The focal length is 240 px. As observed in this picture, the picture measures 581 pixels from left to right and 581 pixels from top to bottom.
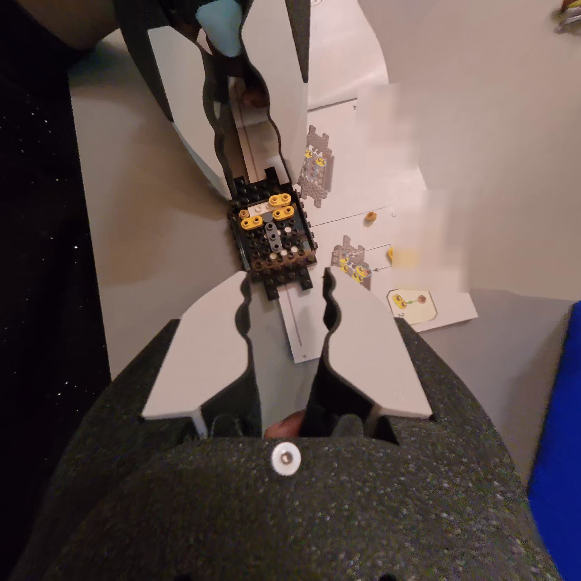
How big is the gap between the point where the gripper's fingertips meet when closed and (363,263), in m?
0.065

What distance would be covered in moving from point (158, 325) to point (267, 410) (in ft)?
0.331

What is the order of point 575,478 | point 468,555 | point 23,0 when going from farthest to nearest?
1. point 23,0
2. point 575,478
3. point 468,555

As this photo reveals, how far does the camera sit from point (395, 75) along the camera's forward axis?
0.203 metres

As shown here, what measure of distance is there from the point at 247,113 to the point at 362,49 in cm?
11.5

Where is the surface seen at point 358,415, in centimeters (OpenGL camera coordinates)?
(1.8, -3.4, -6.6)

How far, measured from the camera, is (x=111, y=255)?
192 mm

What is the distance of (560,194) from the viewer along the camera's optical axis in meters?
0.179

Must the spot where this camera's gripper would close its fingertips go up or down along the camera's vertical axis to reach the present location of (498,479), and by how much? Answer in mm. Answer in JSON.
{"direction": "down", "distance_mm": 48}

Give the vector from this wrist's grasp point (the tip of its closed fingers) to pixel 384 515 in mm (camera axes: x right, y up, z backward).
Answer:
(17, -49, 102)

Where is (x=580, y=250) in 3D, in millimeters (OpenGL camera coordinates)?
(204, 28, -171)

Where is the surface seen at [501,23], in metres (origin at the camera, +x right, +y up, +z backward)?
(0.177, 0.224, -0.205)

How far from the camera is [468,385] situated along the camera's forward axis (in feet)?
0.532

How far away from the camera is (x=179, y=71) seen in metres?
0.138

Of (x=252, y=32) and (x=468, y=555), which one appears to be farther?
(x=252, y=32)

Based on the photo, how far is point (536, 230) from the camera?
176mm

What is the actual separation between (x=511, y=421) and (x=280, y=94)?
9.78 inches

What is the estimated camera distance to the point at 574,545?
116mm

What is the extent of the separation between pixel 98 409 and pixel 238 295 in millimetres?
57

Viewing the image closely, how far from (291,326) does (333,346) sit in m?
0.095

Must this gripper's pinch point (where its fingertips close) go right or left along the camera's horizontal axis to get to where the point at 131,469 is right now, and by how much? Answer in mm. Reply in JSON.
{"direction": "left", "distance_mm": 33}

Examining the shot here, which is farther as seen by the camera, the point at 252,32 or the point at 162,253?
the point at 162,253

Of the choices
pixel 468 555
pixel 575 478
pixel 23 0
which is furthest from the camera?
pixel 23 0

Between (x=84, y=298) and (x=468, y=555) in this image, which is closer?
(x=468, y=555)

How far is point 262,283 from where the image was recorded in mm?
181

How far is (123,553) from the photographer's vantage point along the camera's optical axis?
3.9 cm

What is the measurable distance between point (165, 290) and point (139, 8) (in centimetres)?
15.8
